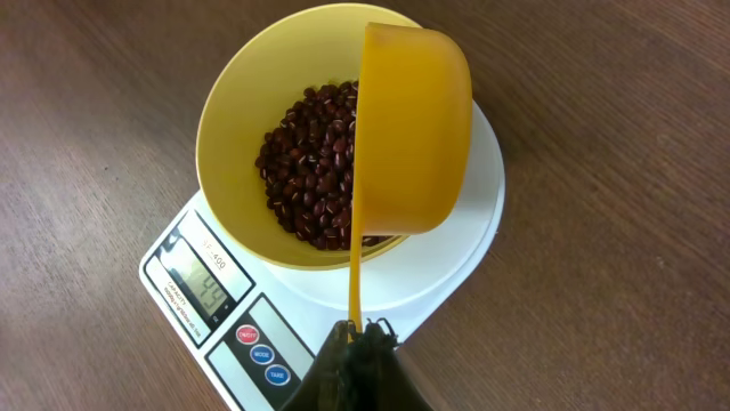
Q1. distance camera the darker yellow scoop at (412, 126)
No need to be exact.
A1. 10 centimeters

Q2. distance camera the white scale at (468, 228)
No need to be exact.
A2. 18 centimeters

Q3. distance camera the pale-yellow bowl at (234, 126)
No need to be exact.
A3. 18 centimeters

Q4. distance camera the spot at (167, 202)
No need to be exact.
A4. 27 centimeters

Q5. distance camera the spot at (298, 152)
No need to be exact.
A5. 19 centimeters

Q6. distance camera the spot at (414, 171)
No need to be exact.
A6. 10 centimeters

